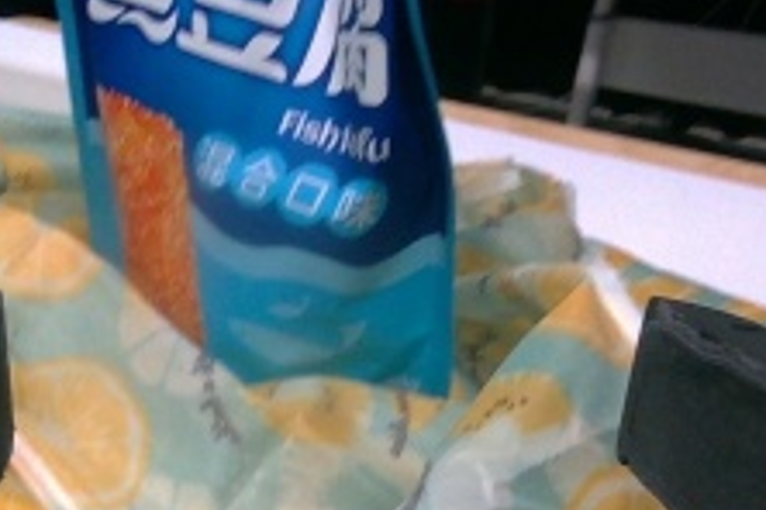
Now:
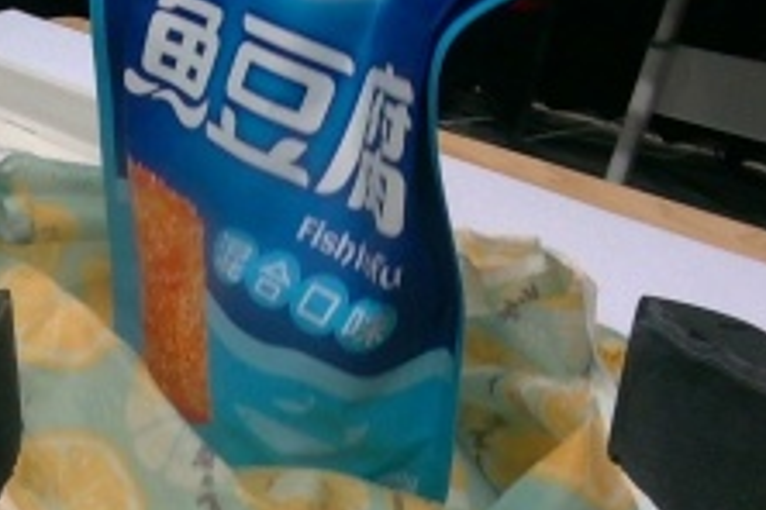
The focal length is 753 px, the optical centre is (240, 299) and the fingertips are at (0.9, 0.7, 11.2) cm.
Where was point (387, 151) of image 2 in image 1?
[364, 20]
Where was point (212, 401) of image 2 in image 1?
[205, 322]
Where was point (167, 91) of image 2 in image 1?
[133, 12]
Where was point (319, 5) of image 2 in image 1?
out of view
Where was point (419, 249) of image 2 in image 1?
[404, 119]
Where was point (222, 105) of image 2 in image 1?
[192, 10]
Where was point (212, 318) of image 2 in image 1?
[198, 232]
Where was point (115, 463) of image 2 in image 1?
[112, 383]
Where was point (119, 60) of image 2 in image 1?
out of view
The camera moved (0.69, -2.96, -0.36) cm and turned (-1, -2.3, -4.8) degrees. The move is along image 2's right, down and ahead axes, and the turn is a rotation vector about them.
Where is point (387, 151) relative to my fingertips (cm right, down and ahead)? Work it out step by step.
Match in image 1: (364, 20)
Lens distortion: small
Corrected for the turn = (364, 20) rotated by (1, 2.3, 4.8) degrees = (420, 15)
Shift in y = 15 - 151 = -136 px
Pixels from centre = 15 - 299 = -284 px
Depth = (focal length * move down - pixels from centre * move ahead) / shift = (753 * (-2.96) - (-284) * (-0.36)) / (-136) = (-2228.88 - 102.24) / (-136) = -2331.12 / (-136) = 17.1 cm
Right of the camera = (x - centre x) * depth / focal length = (387 - 240) * 17.1 / 753 = 3.3 cm
Down from the camera = (y - centre y) * depth / focal length = (151 - 299) * 17.1 / 753 = -3.4 cm
From the fingertips = (right, down, depth) - fingertips = (3.3, -3.4, 17.1) - (0.9, 0.7, 11.2) = (2.4, -4.1, 5.9) cm
Would the fingertips close on that exact spot? no
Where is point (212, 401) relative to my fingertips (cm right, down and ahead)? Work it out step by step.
Match in image 1: (205, 322)
Lens distortion: small
Corrected for the turn = (205, 322) rotated by (1, 2.3, 4.8) degrees = (234, 307)
Shift in y = 307 - 401 = -94 px
Pixels from centre = 307 - 299 = 8 px
Depth = (focal length * move down - pixels from centre * move ahead) / shift = (753 * (-2.96) - 8 * (-0.36)) / (-94) = (-2228.88 - (-2.88)) / (-94) = -2226 / (-94) = 23.7 cm
Right of the camera = (x - centre x) * depth / focal length = (212 - 240) * 23.7 / 753 = -0.9 cm
Down from the camera = (y - centre y) * depth / focal length = (401 - 299) * 23.7 / 753 = 3.2 cm
From the fingertips = (right, down, depth) - fingertips = (-0.9, 3.2, 23.7) - (0.9, 0.7, 11.2) = (-1.8, 2.5, 12.5) cm
Would the fingertips close on that exact spot? no
